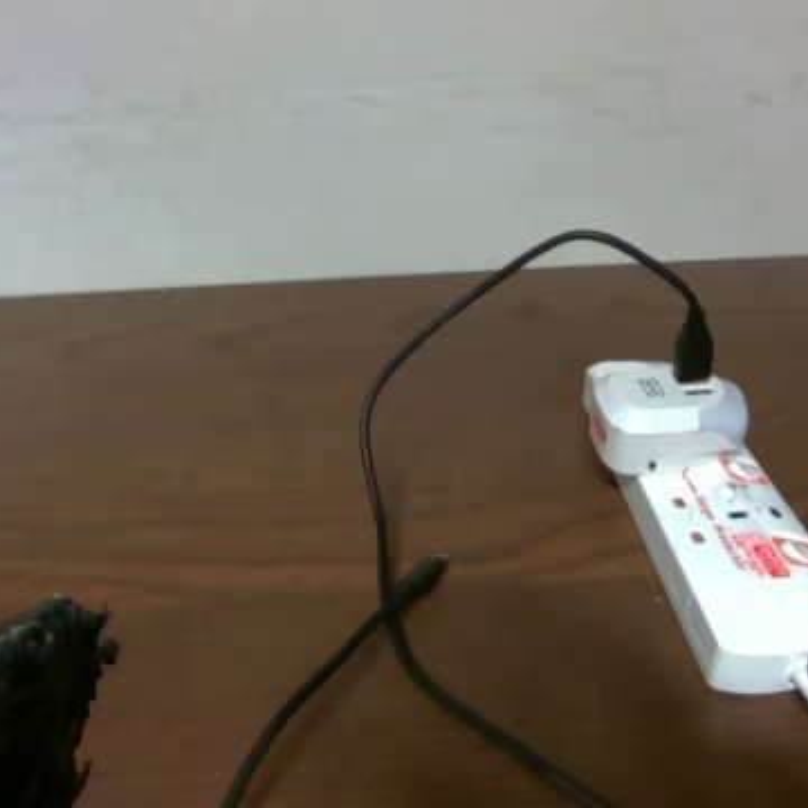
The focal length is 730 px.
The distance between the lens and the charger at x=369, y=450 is 40.7 centimetres.
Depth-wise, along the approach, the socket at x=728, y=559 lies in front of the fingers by 16.9 centimetres.
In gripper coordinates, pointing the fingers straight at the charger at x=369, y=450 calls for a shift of 4.3 centimetres left and 12.3 centimetres down.
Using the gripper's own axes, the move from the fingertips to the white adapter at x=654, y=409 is 9.6 centimetres right, 7.1 centimetres down and 23.1 centimetres forward.
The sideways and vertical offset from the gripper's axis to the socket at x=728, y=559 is 11.5 centimetres right and 10.9 centimetres down.
